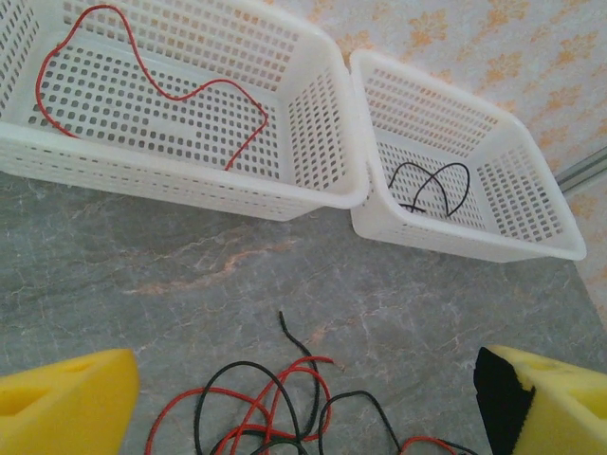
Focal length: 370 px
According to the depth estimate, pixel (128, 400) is 4 inches from the camera.
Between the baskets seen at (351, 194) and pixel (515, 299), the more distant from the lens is pixel (515, 299).
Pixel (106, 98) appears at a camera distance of 15 inches.
